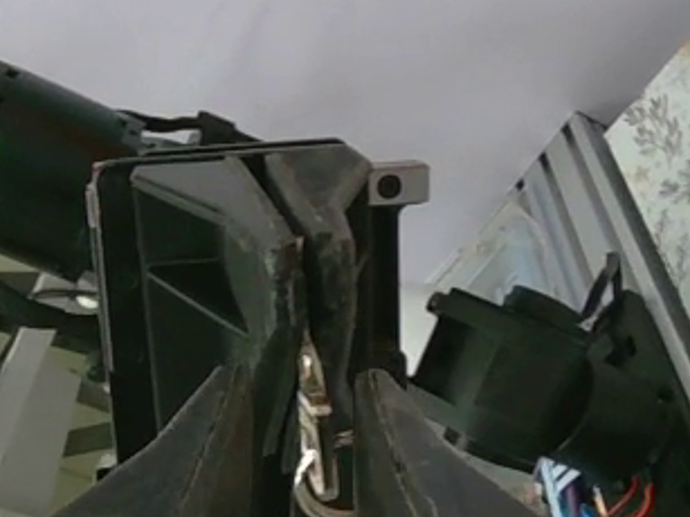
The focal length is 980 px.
Q1. Is it the surface at [324, 392] or the surface at [612, 176] that's farther from the camera?
A1. surface at [612, 176]

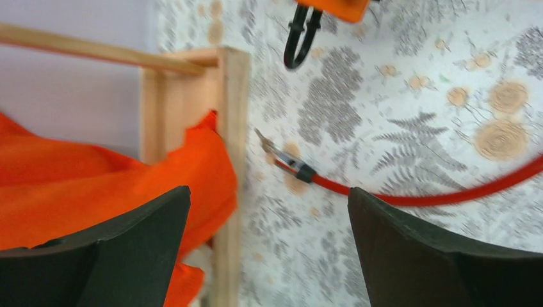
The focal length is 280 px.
Q2. Is it the surface at [44, 189] or the surface at [389, 275] that's farther from the camera?
A2. surface at [44, 189]

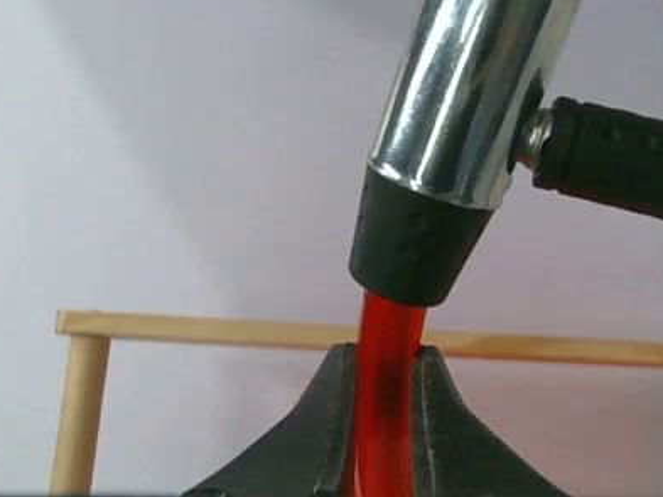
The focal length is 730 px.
Q3. Is it the surface at [48, 113] or the surface at [608, 172] that's farther from the camera?
A3. surface at [48, 113]

